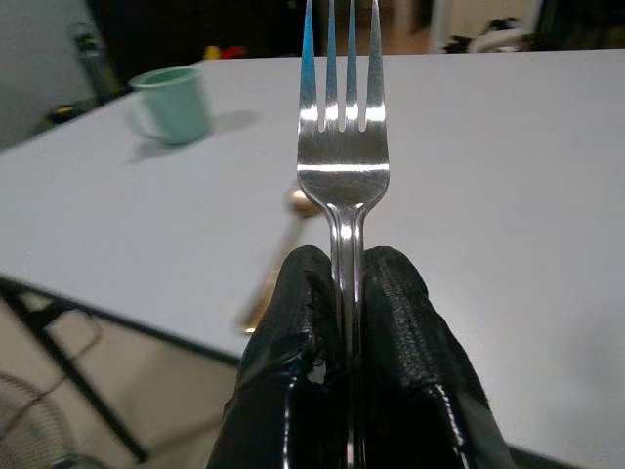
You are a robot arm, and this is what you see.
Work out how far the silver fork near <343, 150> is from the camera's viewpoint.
11.9 centimetres
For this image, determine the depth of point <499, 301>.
24.3 centimetres
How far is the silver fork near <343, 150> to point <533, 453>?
16.3 centimetres
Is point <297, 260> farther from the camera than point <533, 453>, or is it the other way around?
Point <533, 453>
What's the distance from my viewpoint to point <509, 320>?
23.1 centimetres
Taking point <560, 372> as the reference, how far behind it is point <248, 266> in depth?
9.3 centimetres
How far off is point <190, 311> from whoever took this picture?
26.7 centimetres
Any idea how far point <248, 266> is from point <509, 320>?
17.7 centimetres
